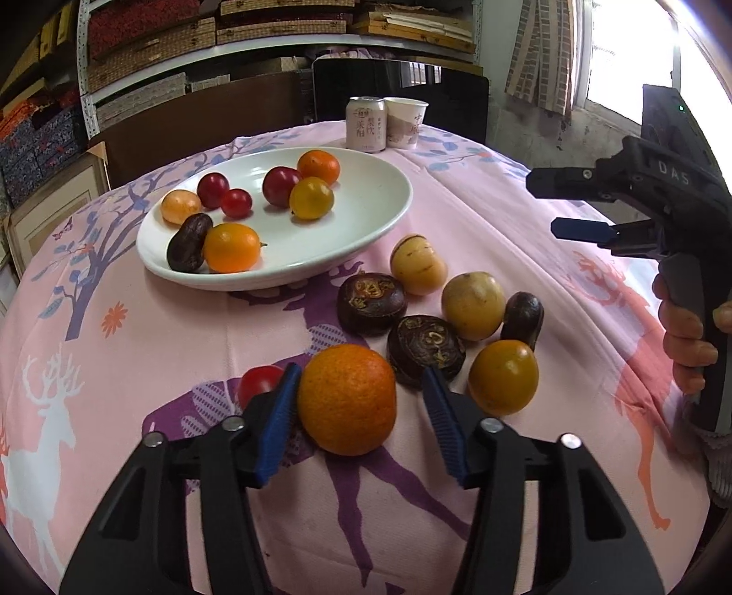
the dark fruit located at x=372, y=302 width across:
4.0 cm
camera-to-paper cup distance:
36.6 cm
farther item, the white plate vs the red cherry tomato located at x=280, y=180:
the white plate
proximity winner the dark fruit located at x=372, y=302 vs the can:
the dark fruit
